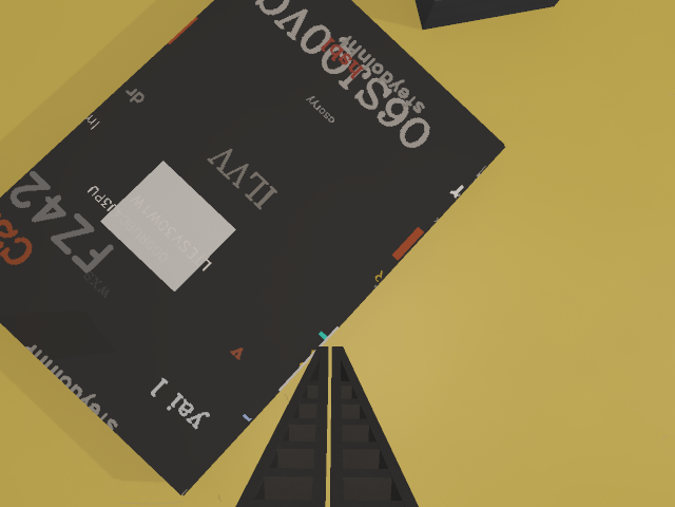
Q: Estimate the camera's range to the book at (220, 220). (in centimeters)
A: About 19.8 centimeters.
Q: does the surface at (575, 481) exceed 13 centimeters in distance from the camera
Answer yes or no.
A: yes
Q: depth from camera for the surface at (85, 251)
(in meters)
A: The depth is 0.194 meters.
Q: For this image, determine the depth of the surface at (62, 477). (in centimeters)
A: Around 19.9 centimeters.
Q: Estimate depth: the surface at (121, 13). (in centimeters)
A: Looks like 21.8 centimeters.
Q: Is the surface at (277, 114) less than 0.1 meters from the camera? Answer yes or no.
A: no
